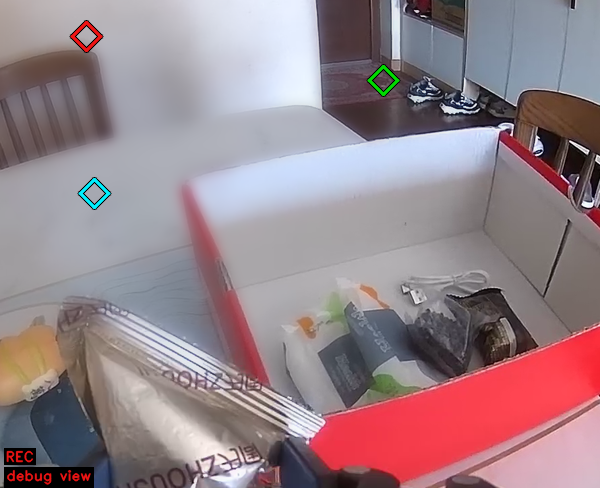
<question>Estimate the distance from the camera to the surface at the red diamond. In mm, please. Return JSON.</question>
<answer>{"answer_mm": 1106}</answer>
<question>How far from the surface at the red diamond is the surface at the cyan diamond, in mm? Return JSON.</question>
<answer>{"answer_mm": 784}</answer>
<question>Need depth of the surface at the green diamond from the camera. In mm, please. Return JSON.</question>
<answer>{"answer_mm": 2934}</answer>
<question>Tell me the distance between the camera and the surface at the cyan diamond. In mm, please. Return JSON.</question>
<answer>{"answer_mm": 545}</answer>
